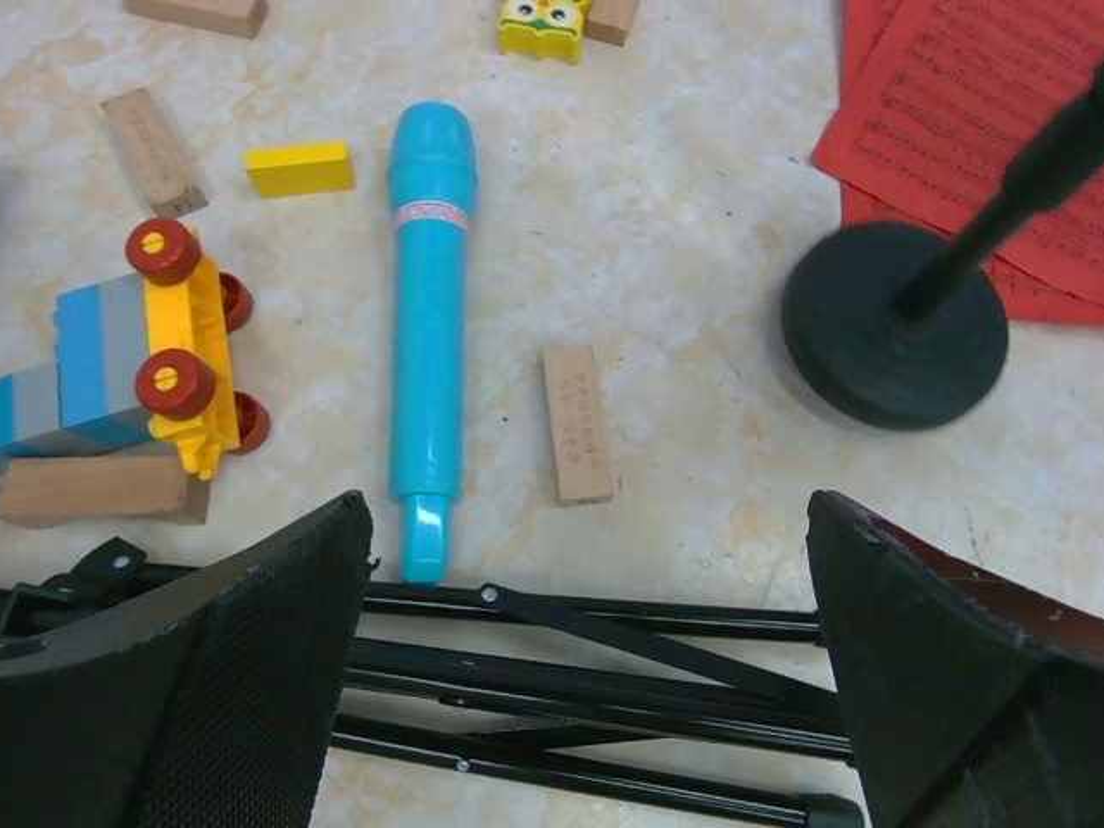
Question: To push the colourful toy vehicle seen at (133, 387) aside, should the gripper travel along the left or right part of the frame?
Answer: Left

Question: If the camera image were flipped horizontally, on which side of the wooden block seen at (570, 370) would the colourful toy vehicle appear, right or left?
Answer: Right

